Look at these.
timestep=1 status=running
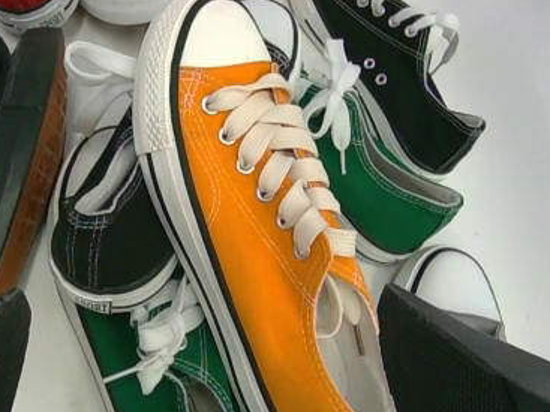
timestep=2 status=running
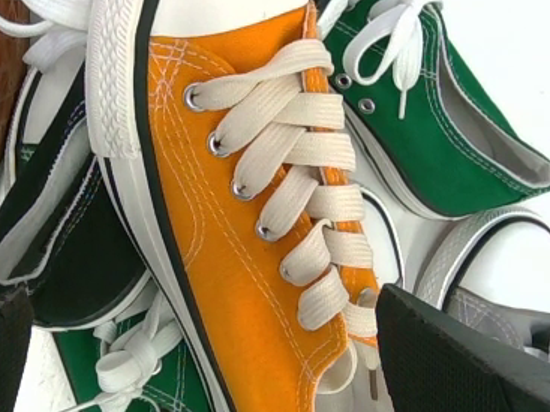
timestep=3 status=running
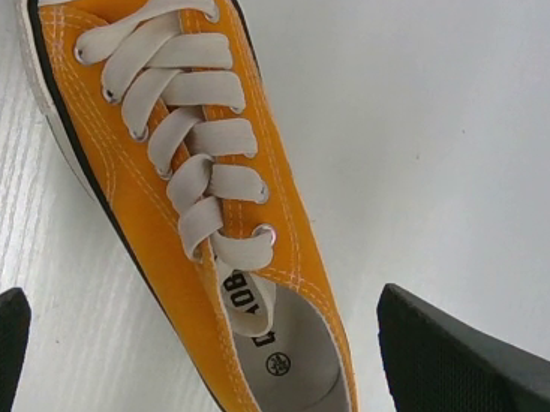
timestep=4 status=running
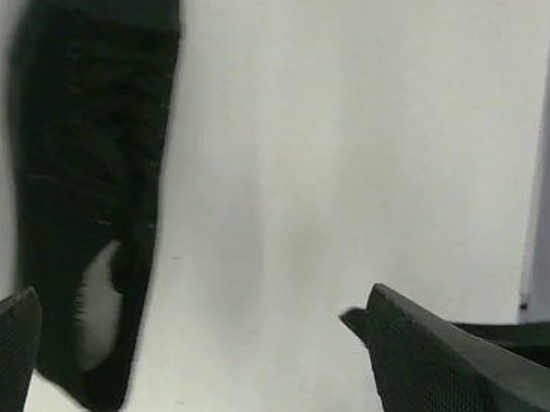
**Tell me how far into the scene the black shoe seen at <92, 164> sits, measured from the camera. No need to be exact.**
29 centimetres

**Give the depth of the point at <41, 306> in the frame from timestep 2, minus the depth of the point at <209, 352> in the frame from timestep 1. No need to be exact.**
-10 centimetres

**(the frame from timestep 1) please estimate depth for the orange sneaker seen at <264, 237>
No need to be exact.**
29 centimetres

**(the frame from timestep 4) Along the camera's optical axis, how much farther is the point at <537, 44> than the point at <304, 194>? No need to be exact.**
16 centimetres

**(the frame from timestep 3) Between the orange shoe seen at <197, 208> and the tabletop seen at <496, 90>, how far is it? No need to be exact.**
18 centimetres

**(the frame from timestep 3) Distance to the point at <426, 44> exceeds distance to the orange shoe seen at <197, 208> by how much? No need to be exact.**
9 centimetres

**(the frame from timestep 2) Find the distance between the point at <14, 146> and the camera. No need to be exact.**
26 centimetres

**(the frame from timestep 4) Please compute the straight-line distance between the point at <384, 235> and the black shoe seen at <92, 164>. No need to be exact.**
28 centimetres

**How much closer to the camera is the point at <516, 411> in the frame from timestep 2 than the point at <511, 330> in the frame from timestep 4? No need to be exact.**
20 centimetres

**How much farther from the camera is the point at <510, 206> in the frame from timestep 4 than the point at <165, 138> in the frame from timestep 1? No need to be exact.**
33 centimetres

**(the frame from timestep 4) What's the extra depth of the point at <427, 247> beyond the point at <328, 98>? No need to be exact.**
10 centimetres

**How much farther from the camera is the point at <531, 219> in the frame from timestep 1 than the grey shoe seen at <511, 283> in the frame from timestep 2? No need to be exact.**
20 centimetres

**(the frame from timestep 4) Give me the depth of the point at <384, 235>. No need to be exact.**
50 centimetres

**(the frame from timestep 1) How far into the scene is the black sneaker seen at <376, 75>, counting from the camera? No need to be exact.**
49 centimetres

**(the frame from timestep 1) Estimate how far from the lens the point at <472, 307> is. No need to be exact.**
41 centimetres

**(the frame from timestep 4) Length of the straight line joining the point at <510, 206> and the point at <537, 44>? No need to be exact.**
16 centimetres

